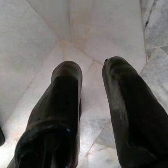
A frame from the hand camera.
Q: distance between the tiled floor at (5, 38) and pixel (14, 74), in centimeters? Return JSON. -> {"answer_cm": 13.0}
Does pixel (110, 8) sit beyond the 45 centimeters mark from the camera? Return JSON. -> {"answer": true}
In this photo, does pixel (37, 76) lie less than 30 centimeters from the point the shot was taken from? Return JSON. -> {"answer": false}
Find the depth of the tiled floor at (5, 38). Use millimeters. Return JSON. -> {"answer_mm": 622}
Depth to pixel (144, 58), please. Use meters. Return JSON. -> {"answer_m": 0.623}
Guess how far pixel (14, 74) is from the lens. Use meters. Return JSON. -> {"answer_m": 0.629}
